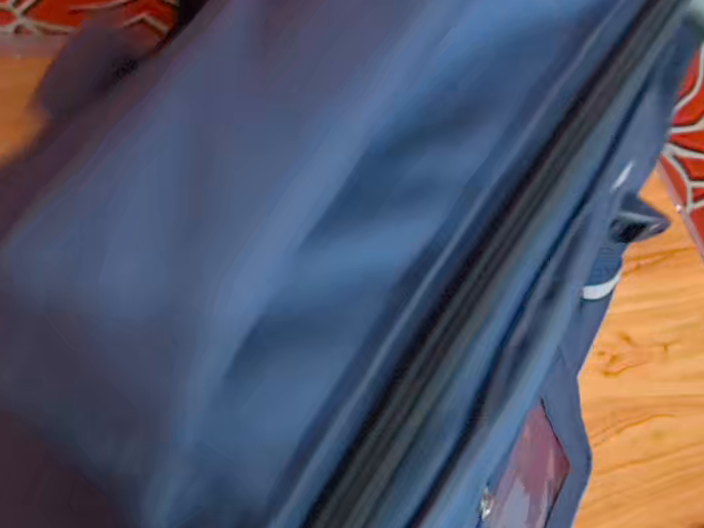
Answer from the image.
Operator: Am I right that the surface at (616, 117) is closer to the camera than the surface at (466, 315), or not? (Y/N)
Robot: N
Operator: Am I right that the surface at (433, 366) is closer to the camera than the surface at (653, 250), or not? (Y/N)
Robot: Y
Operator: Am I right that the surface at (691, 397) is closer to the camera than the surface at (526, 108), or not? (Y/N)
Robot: N
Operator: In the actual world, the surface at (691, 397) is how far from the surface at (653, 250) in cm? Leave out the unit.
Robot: 13.0
